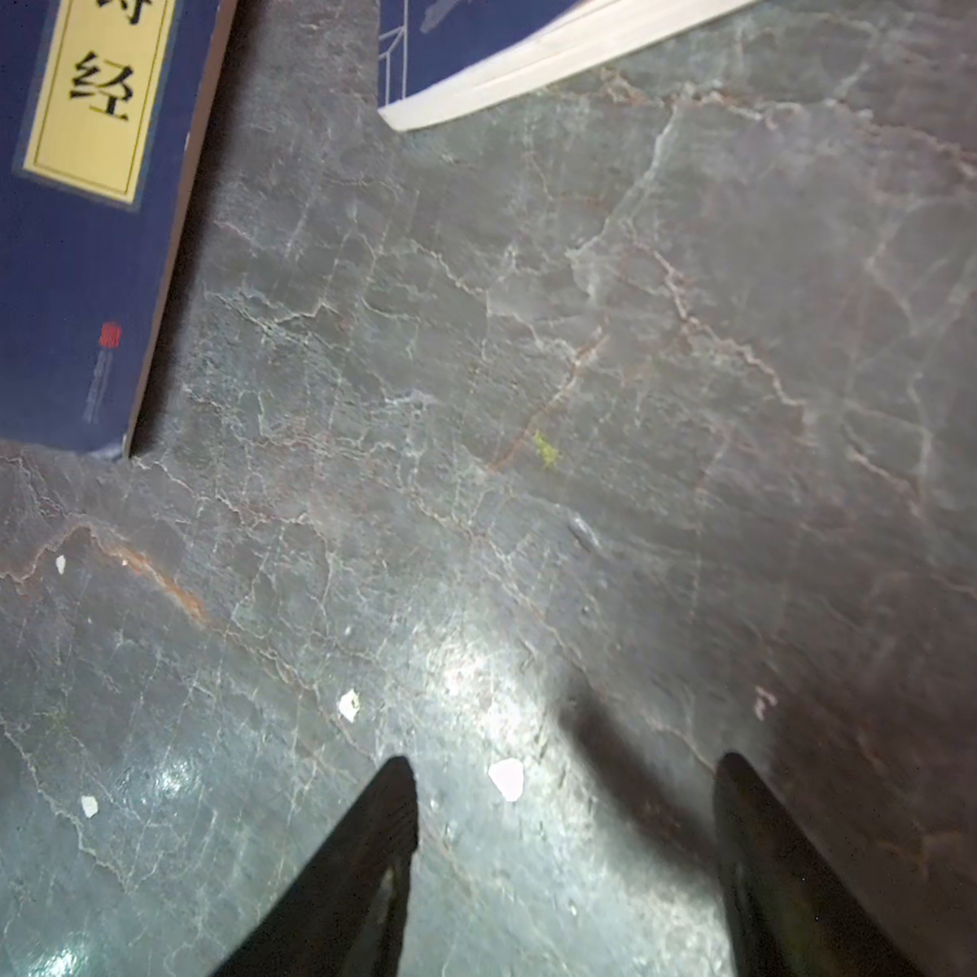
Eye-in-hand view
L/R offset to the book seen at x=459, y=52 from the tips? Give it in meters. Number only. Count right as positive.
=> -0.027
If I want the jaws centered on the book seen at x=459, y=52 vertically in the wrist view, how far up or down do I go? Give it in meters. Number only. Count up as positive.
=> +0.117
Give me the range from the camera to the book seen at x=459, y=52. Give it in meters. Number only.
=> 0.140
